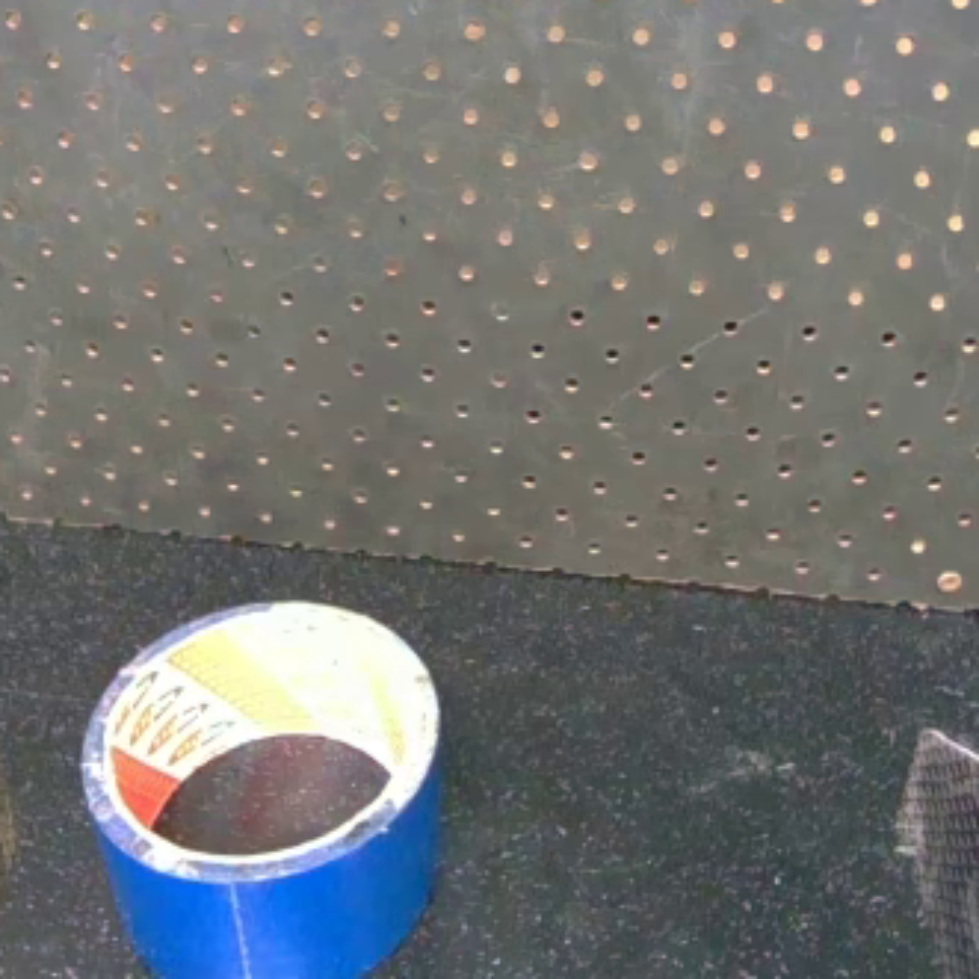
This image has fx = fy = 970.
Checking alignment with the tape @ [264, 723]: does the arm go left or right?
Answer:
The tape @ [264, 723]? left.
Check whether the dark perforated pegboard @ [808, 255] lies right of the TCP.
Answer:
yes
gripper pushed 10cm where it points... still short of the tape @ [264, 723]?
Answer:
yes
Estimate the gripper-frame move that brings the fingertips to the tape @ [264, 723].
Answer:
You'd move 6.2cm left, 13.8cm down and 14.7cm forward.
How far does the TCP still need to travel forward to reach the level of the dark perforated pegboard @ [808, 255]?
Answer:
23.5cm in the pointing direction.
